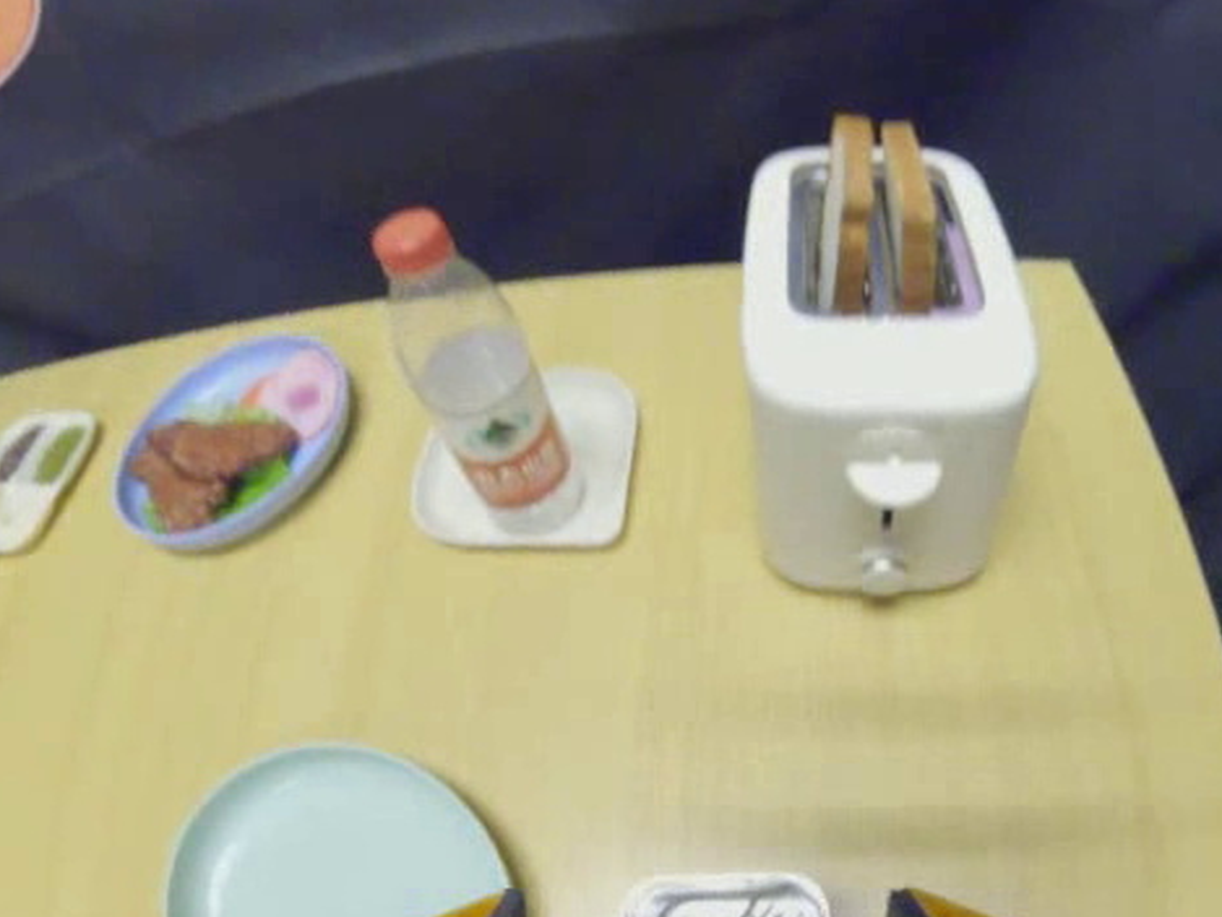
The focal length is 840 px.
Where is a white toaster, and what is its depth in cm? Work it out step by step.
Position in the image: (887, 386)
Edge pixels: (746, 371), (1035, 371)
Apparent size = 1035 - 746 = 289 px
Real size ≈ 11.4 cm
Distance = focal length · real size / apparent size = 840 · 11.4 / 289 = 33.1 cm
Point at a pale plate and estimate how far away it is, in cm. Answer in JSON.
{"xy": [332, 850], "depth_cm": 36.4}
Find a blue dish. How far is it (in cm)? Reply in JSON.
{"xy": [261, 381], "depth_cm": 57.6}
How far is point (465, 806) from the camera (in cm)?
35.7
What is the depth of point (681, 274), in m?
0.63
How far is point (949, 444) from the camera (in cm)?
32.2
